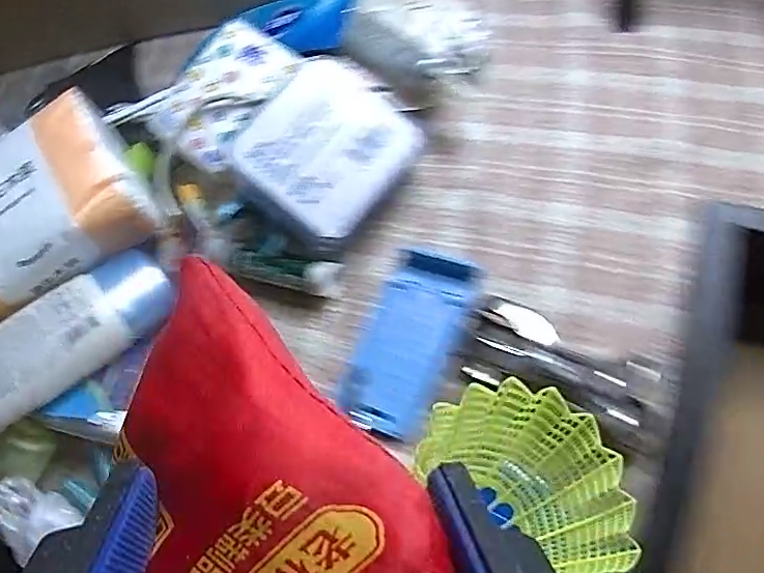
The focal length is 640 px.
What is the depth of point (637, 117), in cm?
25.6
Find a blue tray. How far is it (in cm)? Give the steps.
Pixel: (412, 335)
Endpoints: (366, 322), (449, 361)
Size in pixels = √((449 - 366)² + (361 - 322)²) = 92 px
Physical size ≈ 3.9 cm
Distance = focal length × physical size / size in pixels = 640 × 3.9 / 92 = 27.1 cm
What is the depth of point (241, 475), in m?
0.112
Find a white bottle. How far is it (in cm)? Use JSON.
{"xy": [49, 361], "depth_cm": 27.7}
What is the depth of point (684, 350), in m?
0.171
